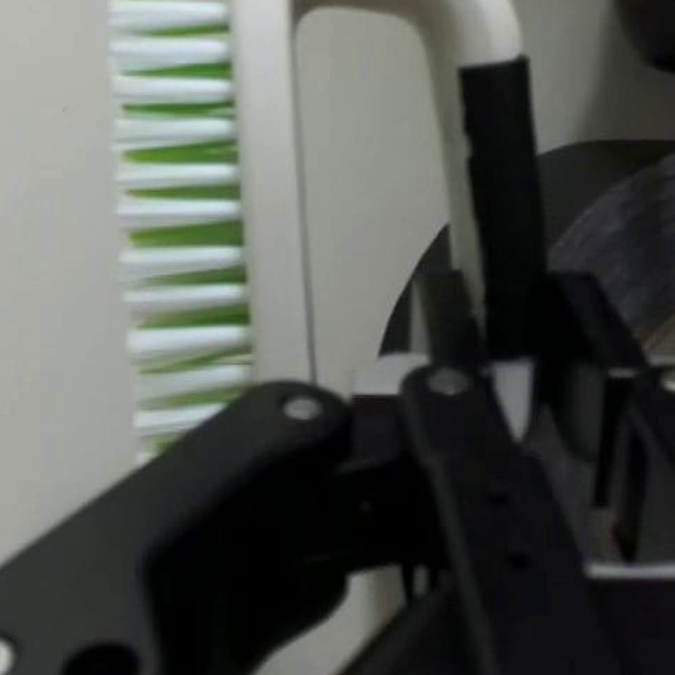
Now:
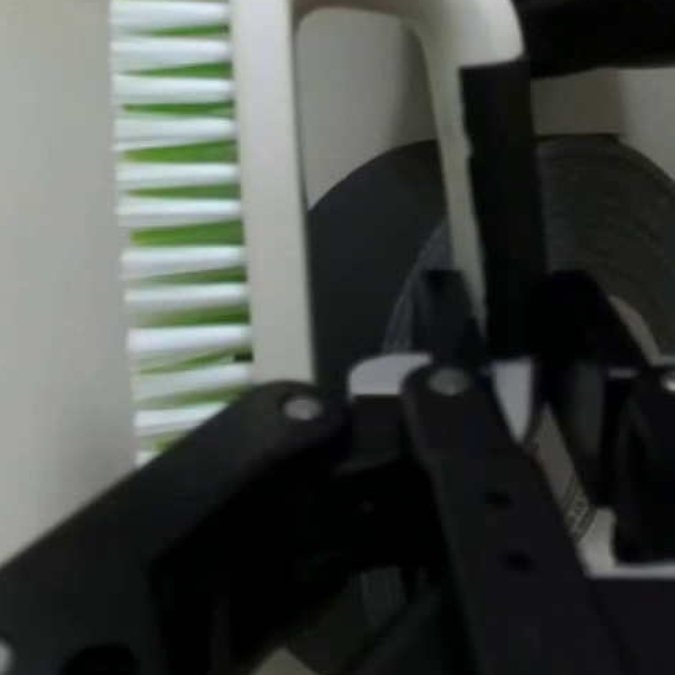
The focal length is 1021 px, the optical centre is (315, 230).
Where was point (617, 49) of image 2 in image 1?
out of view
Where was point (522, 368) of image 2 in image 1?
on the gripper
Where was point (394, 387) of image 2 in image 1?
on the gripper
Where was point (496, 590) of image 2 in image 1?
on the gripper
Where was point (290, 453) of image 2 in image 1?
on the gripper
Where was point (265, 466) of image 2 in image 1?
on the gripper
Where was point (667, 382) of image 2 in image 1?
on the gripper
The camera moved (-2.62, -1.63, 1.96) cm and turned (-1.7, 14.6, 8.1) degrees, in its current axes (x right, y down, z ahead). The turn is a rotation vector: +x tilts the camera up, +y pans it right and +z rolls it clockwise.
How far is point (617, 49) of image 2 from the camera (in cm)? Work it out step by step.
In image 1: out of view, so can't triangulate
Depth by eye ≈ 20.6 cm
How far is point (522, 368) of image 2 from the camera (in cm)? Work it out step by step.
In image 1: it moves with the camera, so can't triangulate
Depth by eye ≈ 15.9 cm
